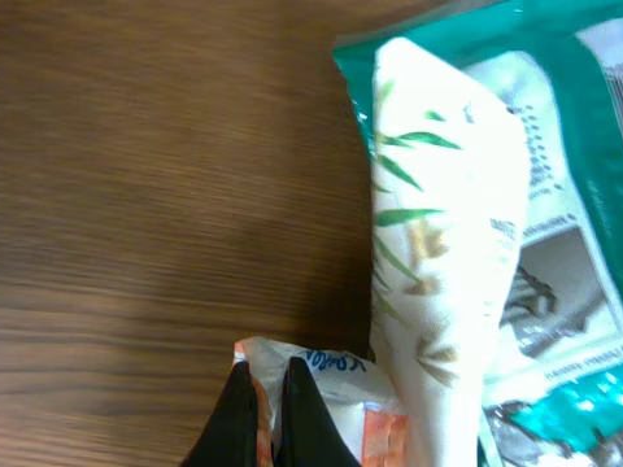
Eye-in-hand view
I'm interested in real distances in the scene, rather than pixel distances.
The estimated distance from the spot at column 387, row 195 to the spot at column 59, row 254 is 10.3 cm.
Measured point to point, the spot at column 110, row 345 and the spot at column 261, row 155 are 7.8 cm apart.
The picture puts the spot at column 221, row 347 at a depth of 13.6 cm.
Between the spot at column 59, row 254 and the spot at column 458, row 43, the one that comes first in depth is the spot at column 59, row 254.
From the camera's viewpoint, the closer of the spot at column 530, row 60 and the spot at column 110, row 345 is the spot at column 110, row 345.
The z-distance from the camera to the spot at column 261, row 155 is 14.1 cm.
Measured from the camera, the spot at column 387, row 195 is 13.3 cm away.
